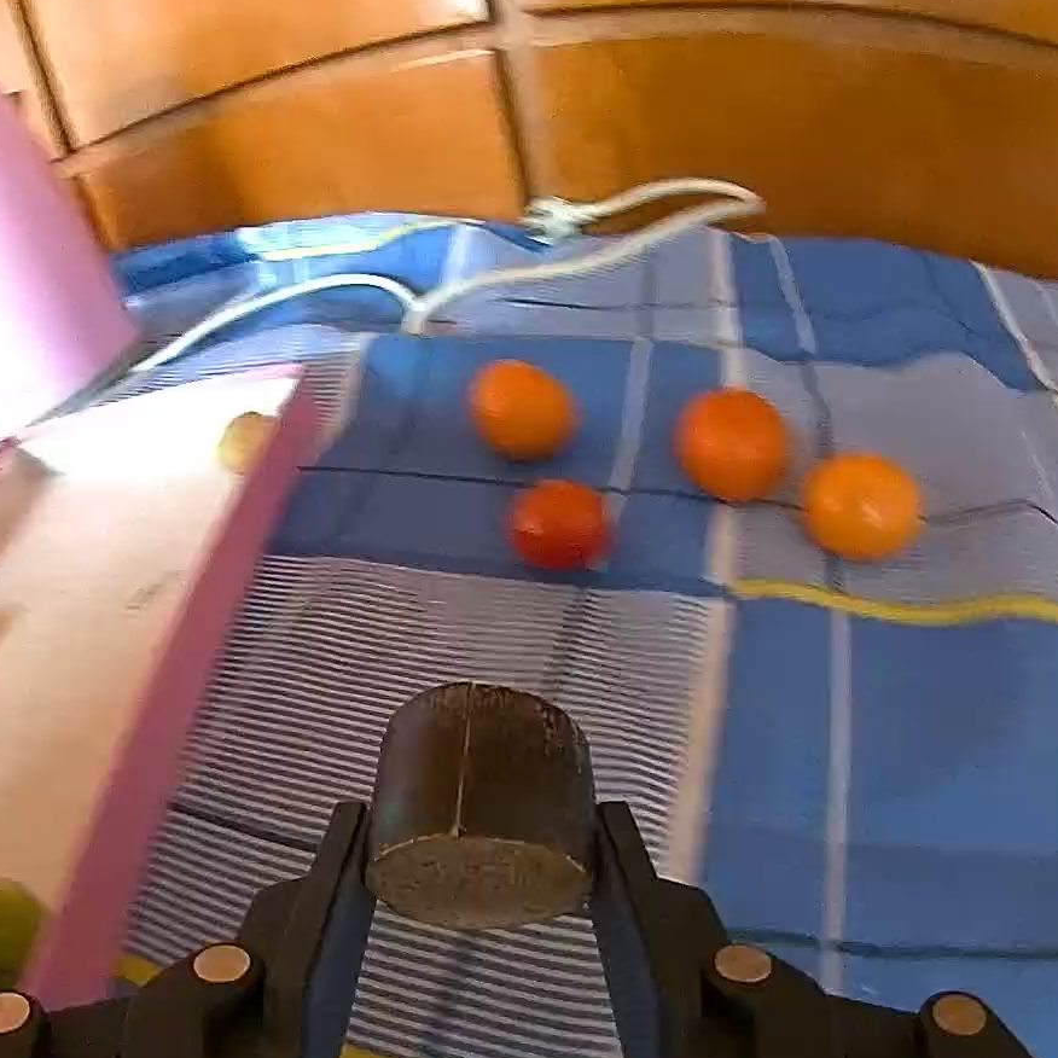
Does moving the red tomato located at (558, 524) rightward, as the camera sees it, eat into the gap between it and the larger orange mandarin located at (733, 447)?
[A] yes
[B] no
A
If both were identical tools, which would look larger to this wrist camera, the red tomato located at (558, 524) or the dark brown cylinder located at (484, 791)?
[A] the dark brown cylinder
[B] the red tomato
A
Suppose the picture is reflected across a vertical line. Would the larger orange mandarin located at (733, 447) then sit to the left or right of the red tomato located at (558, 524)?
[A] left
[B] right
A
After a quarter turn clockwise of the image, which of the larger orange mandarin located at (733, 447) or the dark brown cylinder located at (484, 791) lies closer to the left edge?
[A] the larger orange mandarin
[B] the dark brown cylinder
B
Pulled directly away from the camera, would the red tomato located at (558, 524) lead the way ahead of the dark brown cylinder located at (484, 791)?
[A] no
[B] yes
B
